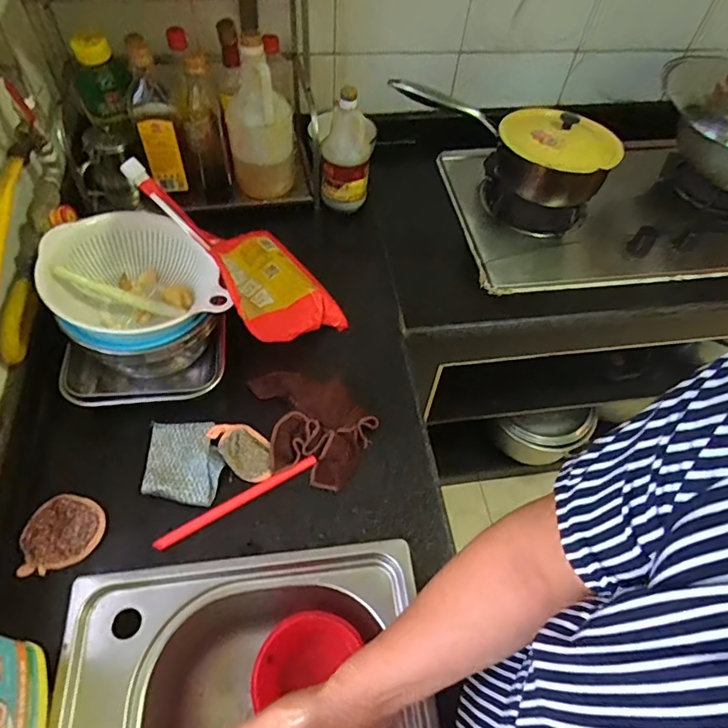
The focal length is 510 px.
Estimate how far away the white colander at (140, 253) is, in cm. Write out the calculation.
Opposite edges: (34, 272), (220, 272)
Physical span: about 25.1 cm
Span in pixels = 220 - 34 = 186 px
Distance = focal length * physical span / span in pixels = 510 * 25.1 / 186 = 68.8 cm
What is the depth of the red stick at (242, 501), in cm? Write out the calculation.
Opposite edges: (154, 548), (316, 457)
Physical span: about 23.7 cm
Span in pixels = sqrt((316 - 154)^2 + (548 - 457)^2) = 186 px
Distance = focal length * physical span / span in pixels = 510 * 23.7 / 186 = 65.0 cm
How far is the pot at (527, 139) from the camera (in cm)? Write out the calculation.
Opposite edges: (389, 85), (623, 143)
Physical span: about 43.1 cm
Span in pixels = sqrt((623 - 389)^2 + (143 - 85)^2) = 241 px
Distance = focal length * physical span / span in pixels = 510 * 43.1 / 241 = 91.2 cm
